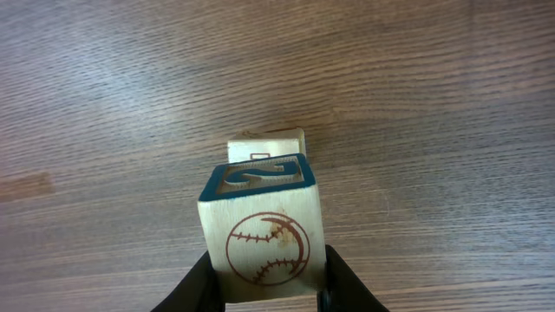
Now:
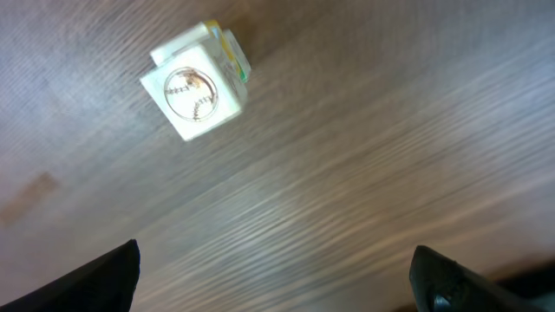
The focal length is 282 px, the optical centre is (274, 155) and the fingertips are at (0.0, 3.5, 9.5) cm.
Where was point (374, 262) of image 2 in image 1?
out of view
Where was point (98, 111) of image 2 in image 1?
[133, 142]
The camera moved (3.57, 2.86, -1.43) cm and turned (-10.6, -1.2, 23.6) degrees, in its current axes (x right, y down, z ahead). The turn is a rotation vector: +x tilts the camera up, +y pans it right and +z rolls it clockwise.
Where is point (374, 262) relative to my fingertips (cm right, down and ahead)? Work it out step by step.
Match in image 1: out of view, so can't triangulate
Estimated depth: about 28.1 cm
Right of the camera = (x - centre x) * depth / focal length = (374 - 274) * 28.1 / 282 = 10.0 cm
Down from the camera = (y - centre y) * depth / focal length = (262 - 155) * 28.1 / 282 = 10.7 cm
From the fingertips = (right, down, depth) - fingertips = (10.0, 10.7, 28.1) - (0.0, 3.5, 9.5) = (10.0, 7.2, 18.6) cm
Between the fingers? no
